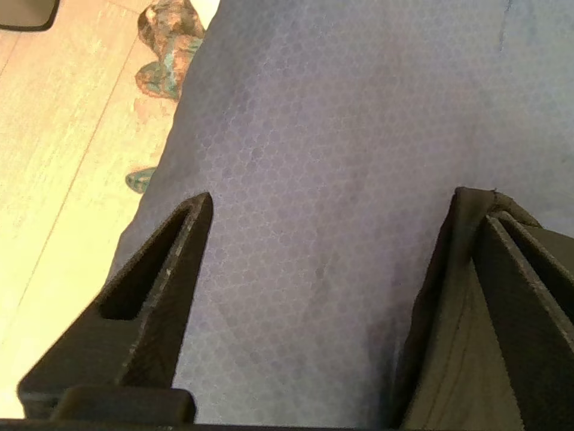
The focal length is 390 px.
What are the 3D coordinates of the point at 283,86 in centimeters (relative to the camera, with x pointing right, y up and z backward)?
(-0.2, 7.2, -22.0)

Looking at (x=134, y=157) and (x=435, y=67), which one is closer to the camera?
(x=435, y=67)

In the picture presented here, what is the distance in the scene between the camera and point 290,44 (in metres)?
0.222

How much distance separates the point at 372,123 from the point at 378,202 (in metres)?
0.046

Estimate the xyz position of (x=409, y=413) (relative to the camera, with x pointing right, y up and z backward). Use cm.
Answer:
(6.6, -10.6, -20.1)

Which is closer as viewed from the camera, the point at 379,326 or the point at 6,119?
the point at 379,326

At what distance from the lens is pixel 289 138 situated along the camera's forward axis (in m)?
0.216

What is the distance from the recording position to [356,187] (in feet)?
0.716

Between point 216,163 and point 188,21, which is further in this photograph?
point 188,21

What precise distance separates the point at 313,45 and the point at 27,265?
833mm

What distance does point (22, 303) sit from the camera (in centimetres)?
79.3

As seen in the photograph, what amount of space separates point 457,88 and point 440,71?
15mm

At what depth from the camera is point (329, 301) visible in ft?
0.691

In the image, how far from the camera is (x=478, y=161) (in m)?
0.231

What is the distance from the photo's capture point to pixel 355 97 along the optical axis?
0.222 metres

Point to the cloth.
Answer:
[452,334]

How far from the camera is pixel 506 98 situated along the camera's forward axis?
23.8 centimetres

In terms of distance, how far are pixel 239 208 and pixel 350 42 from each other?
11.6 cm
